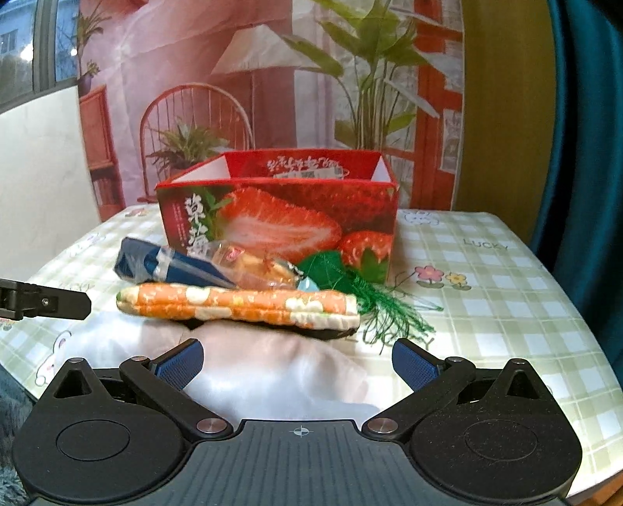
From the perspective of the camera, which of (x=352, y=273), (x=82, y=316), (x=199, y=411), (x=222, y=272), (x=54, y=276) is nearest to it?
(x=199, y=411)

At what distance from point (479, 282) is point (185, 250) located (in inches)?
16.70

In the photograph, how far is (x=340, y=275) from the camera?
32.1 centimetres

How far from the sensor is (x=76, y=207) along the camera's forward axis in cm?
99.8

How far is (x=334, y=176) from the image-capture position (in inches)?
20.68

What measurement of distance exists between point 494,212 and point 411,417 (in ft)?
2.513

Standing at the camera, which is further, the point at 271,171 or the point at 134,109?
the point at 134,109

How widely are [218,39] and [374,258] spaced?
0.701m

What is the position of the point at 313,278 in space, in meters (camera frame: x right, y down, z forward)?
(0.015, 0.008, 0.317)

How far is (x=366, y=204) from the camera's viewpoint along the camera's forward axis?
1.031 ft

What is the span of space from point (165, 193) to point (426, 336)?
36.9 cm

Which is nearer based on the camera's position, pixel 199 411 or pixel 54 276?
pixel 199 411

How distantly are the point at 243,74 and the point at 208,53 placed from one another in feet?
0.438

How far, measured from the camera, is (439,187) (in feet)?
2.070

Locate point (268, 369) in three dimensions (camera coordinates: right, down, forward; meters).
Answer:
(-0.021, 0.066, 0.189)

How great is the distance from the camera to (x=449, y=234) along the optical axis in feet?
1.606

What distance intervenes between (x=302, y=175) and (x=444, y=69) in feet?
1.390

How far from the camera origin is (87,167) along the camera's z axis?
0.922 meters

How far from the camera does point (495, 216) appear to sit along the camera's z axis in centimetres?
57.8

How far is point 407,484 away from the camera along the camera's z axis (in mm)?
39

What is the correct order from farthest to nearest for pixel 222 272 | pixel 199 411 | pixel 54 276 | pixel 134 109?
pixel 134 109, pixel 54 276, pixel 222 272, pixel 199 411

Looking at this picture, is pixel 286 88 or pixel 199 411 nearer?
pixel 199 411

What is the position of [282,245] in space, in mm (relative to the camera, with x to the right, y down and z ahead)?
(-21, -34, 364)
